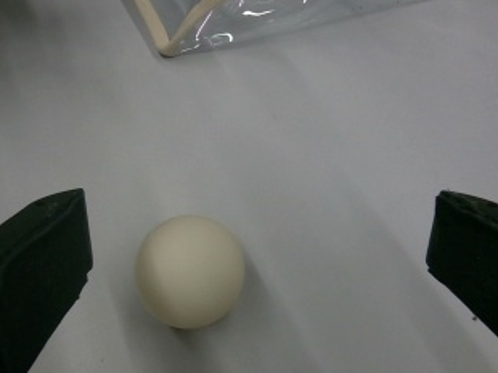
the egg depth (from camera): 11.4 centimeters
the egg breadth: 3.8 centimeters
